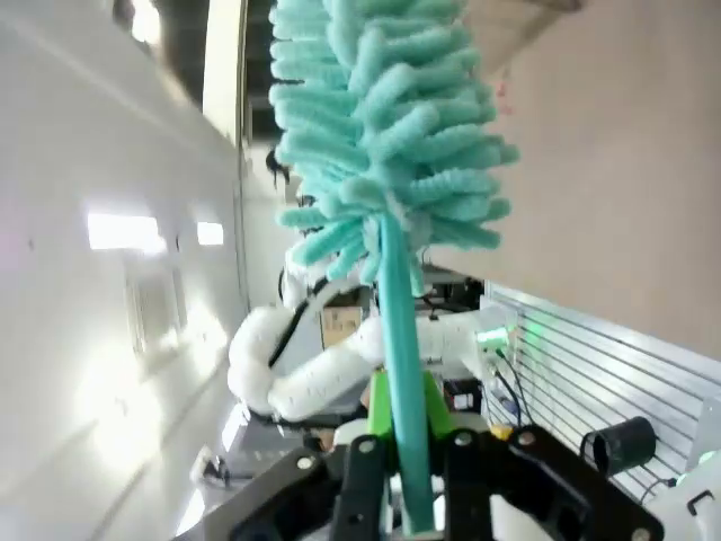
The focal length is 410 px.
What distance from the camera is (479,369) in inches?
38.89

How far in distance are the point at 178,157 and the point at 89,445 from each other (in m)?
2.624

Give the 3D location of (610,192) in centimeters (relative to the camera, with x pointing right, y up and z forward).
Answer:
(29.1, 10.0, 39.1)

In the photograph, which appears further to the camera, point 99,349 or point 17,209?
point 99,349

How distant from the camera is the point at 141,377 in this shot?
256.3cm

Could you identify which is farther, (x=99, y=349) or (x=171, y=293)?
(x=171, y=293)

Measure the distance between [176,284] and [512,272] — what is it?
3.227 m

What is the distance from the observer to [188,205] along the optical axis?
12.324 ft

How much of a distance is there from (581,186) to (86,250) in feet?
7.878

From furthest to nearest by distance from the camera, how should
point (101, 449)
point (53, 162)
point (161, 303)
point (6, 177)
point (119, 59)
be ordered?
point (161, 303) > point (119, 59) > point (101, 449) > point (53, 162) > point (6, 177)

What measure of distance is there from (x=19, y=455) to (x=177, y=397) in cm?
189.9

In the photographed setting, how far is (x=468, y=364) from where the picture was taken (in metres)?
0.999

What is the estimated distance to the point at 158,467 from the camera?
2.577 metres

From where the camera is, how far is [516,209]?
630 millimetres

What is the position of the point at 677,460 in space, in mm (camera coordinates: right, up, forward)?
(437, -241, 384)

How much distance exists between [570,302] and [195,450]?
362.7 centimetres

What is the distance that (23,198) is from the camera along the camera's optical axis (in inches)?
56.99

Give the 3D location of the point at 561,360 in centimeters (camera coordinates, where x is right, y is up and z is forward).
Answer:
(41.9, -15.8, 73.6)

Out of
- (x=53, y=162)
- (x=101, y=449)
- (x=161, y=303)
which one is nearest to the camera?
(x=53, y=162)

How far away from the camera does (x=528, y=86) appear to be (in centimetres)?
53.3

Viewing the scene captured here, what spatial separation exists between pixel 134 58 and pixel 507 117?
289.1cm

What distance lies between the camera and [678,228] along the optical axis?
0.290m

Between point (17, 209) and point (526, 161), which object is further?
point (17, 209)
